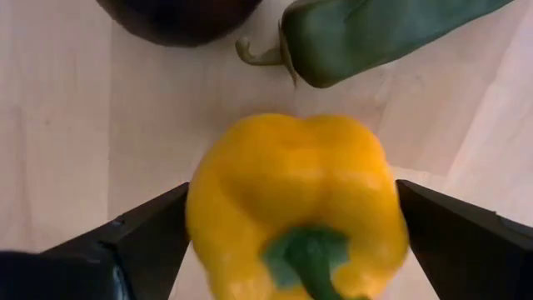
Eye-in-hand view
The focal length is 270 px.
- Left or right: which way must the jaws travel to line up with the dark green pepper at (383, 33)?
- right
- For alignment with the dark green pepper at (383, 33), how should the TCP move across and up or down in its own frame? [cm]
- right 3.1 centimeters; up 6.1 centimeters
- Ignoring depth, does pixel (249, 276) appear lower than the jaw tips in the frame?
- yes
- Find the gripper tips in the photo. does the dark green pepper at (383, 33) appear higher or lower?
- higher
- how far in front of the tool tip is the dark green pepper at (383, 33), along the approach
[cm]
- 1.0 centimeters
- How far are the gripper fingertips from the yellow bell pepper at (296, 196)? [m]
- 0.034 meters
